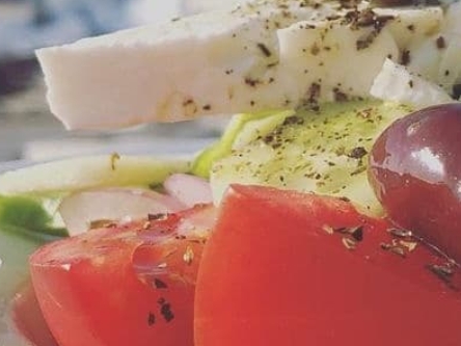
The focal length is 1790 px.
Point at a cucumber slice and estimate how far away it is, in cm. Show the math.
Position in the image: (312, 151)
Edges: (211, 173), (412, 109)
Size in the image = sqrt((412 - 211)**2 + (173 - 109)**2) = 211 px
True size ~ 3.1 cm
Distance = focal length * true size / size in the image = 1790 * 3.1 / 211 = 26.3 cm
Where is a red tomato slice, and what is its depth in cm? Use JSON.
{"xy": [376, 323], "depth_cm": 21.4}
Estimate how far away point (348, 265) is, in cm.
21.9
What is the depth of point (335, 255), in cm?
22.0
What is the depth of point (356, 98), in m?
0.272
